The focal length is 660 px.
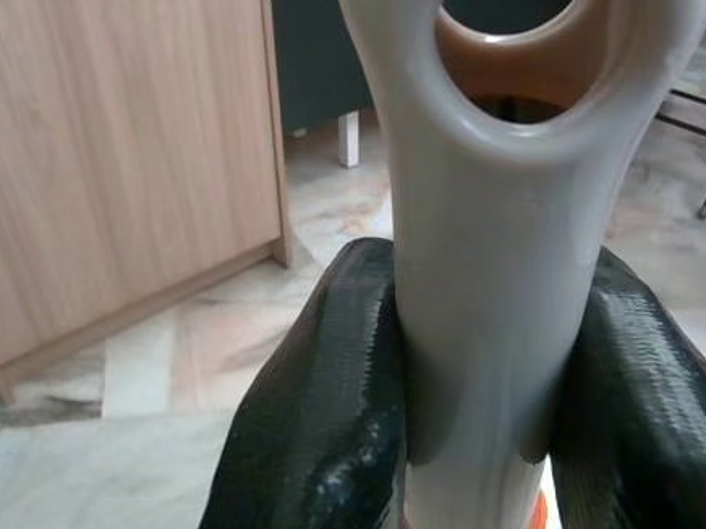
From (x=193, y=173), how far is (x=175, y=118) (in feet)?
0.352

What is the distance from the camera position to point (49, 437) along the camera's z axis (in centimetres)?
107.1

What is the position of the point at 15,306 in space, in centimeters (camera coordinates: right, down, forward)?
(-51.2, 6.2, 106.8)

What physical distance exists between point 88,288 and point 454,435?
1.148 meters

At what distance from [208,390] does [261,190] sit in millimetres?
381

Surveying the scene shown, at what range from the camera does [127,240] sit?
1.140 metres

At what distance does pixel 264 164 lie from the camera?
124.6 centimetres

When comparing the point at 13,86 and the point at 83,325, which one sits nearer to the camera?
the point at 13,86

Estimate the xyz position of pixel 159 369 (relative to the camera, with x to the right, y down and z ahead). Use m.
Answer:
(-0.329, 0.179, 1.185)

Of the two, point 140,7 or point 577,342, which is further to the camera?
point 140,7

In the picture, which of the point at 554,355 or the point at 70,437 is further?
the point at 70,437

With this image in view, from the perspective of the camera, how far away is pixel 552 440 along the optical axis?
0.083m

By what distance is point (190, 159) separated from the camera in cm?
114.1

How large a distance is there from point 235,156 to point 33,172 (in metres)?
0.329

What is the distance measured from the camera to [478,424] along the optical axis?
75 mm

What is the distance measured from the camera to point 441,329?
0.222ft

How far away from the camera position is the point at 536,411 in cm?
7.3

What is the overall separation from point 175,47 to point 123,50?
7.9 cm

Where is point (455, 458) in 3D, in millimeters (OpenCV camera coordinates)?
(13, 23, 80)

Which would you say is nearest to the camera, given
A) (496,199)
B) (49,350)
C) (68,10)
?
(496,199)

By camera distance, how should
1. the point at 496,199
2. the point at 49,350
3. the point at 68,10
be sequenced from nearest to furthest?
the point at 496,199 → the point at 68,10 → the point at 49,350

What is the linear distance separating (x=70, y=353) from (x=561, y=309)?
124.5 cm

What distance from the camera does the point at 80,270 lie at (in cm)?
111.1
